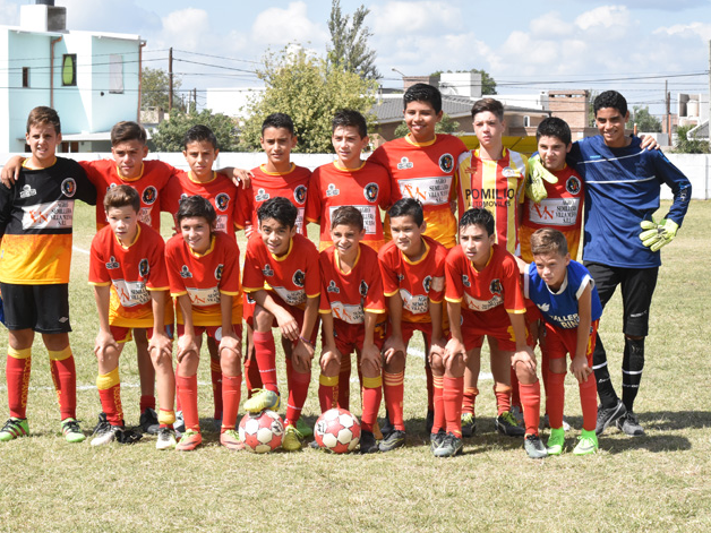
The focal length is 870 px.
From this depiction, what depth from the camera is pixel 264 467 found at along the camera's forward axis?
14.9ft

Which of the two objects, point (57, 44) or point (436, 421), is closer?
point (436, 421)

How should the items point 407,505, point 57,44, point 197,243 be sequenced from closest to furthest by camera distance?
point 407,505, point 197,243, point 57,44

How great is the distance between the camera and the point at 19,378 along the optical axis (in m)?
5.16

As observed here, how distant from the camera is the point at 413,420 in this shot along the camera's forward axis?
5.65m

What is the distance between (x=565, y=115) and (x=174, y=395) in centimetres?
6532

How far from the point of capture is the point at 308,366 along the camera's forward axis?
16.8 feet

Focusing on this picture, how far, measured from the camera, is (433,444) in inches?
190

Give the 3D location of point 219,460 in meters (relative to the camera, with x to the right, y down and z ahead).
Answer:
(-0.73, 1.04, 4.66)

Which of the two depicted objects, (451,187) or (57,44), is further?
(57,44)

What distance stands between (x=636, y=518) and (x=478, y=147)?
268 centimetres

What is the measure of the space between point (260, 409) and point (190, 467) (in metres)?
0.53

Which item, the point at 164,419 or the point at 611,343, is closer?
the point at 164,419

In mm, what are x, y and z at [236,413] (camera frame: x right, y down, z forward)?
(-689, 849, 4995)

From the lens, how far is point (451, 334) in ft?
16.3

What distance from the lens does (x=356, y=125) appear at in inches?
205

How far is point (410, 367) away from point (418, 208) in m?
2.65

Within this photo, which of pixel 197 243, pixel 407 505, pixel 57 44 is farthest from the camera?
pixel 57 44

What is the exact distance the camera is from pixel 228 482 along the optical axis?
14.0ft

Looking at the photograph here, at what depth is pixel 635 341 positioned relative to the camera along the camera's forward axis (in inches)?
216

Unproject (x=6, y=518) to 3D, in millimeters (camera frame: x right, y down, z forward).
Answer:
(-1526, 1103, 3770)

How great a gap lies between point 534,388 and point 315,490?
4.61ft

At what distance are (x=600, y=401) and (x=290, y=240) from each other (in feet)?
7.08
